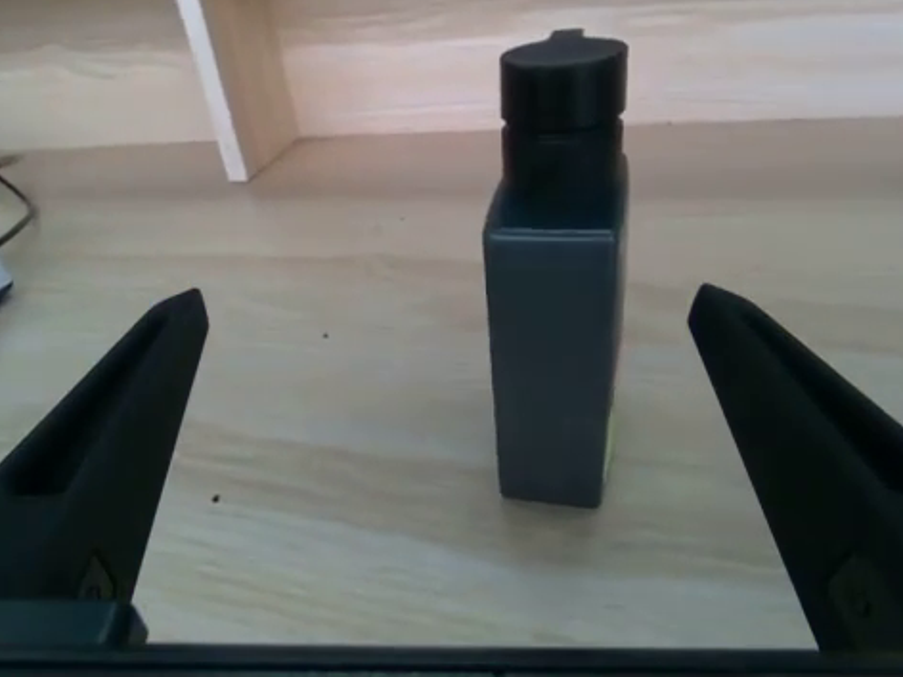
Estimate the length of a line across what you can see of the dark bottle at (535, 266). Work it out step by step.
True size: about 3.4 cm
Edge pixels: (485, 264), (624, 270)
Apparent size = sqrt((624 - 485)^2 + (270 - 264)^2) = 139 px
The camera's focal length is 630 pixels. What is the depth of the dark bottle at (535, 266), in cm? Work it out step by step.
Distance = focal length * true size / apparent size = 630 * 3.4 / 139 = 15.4 cm
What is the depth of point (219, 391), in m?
0.285
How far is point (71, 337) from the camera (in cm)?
34.7
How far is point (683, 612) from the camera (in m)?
0.174
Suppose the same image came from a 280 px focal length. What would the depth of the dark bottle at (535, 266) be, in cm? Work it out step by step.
Distance = focal length * true size / apparent size = 280 * 3.4 / 139 = 6.8 cm
